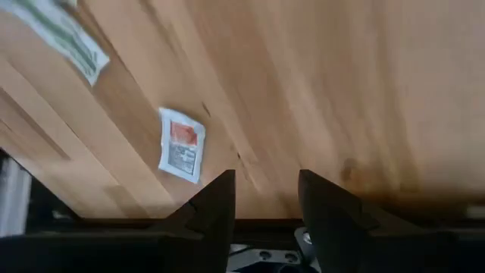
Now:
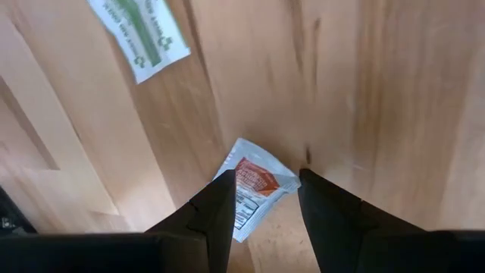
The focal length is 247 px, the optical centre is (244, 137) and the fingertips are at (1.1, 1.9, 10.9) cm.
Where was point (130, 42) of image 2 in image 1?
[75, 57]
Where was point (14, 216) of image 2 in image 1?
[59, 207]
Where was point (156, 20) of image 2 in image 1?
[80, 39]
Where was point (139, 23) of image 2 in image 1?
[73, 42]
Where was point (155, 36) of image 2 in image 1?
[87, 52]
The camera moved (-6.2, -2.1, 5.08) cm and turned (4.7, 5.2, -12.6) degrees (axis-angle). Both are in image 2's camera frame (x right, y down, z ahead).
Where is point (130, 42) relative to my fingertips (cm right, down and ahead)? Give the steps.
In image 1: (75, 57)
Lens distortion: small
Corrected for the turn = (75, 57) rotated by (-4.7, -5.2, 12.6) degrees = (67, 36)
Parallax in x = 67 - 130 = -63 px
Pixels from centre = 67 - 244 = -177 px
Depth = (focal length * move right - pixels from centre * move ahead) / parallax = (247 * (-6.2) - (-177) * 5.08) / (-63) = (-1531.4 - (-899.16)) / (-63) = -632.24 / (-63) = 10.0 cm
Right of the camera = (x - centre x) * depth / focal length = (130 - 244) * 10.0 / 247 = -4.6 cm
Down from the camera = (y - centre y) * depth / focal length = (42 - 137) * 10.0 / 247 = -3.8 cm
From the fingertips = (right, down, depth) - fingertips = (-4.6, -3.8, 10.0) - (1.1, 1.9, 10.9) = (-5.7, -5.7, -0.9) cm
Between the fingers? no
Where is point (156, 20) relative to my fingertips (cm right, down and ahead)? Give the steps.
In image 1: (80, 39)
Lens distortion: small
Corrected for the turn = (80, 39) rotated by (-4.7, -5.2, 12.6) degrees = (77, 20)
Parallax in x = 77 - 156 = -79 px
Pixels from centre = 77 - 244 = -167 px
Depth = (focal length * move right - pixels from centre * move ahead) / parallax = (247 * (-6.2) - (-167) * 5.08) / (-79) = (-1531.4 - (-848.36)) / (-79) = -683.04 / (-79) = 8.6 cm
Right of the camera = (x - centre x) * depth / focal length = (156 - 244) * 8.6 / 247 = -3.1 cm
Down from the camera = (y - centre y) * depth / focal length = (20 - 137) * 8.6 / 247 = -4.1 cm
From the fingertips = (right, down, depth) - fingertips = (-3.1, -4.1, 8.6) - (1.1, 1.9, 10.9) = (-4.2, -6.0, -2.3) cm
Between the fingers? no
